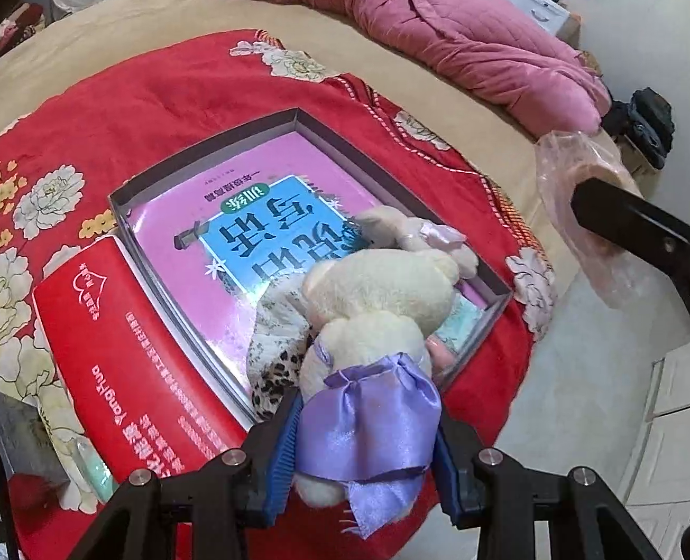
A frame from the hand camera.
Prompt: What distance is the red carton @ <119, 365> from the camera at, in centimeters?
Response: I'd say 12.5 cm.

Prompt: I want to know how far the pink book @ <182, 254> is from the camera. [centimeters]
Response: Roughly 24.5 cm from the viewpoint.

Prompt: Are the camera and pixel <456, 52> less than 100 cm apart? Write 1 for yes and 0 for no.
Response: 1

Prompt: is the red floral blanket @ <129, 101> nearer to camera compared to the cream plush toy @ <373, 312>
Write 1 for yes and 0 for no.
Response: 0

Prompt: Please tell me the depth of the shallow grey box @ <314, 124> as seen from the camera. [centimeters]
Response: I'd estimate 32.6 cm.

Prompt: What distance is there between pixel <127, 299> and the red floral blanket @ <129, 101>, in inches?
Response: It comes to 14.9 in.

